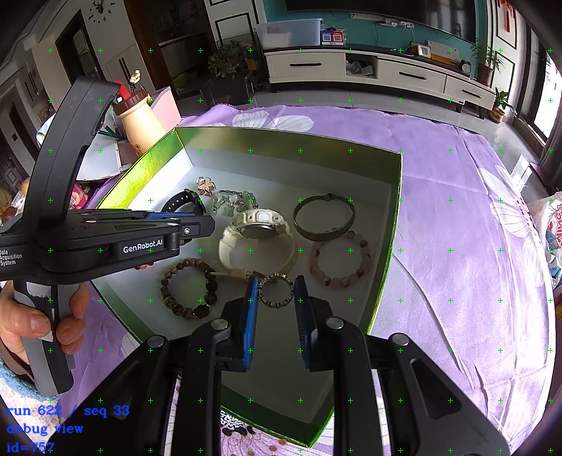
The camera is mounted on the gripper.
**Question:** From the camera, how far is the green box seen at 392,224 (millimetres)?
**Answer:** 123 millimeters

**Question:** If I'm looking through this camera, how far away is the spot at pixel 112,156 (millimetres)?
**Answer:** 308 millimeters

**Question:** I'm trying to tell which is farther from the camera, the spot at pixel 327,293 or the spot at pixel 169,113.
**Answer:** the spot at pixel 169,113

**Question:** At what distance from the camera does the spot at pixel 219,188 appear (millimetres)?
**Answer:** 263 millimeters

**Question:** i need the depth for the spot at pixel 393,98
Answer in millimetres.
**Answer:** 1307 millimeters

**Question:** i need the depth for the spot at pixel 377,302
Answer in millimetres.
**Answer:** 92 millimeters

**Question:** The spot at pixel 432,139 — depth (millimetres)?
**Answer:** 276 millimeters

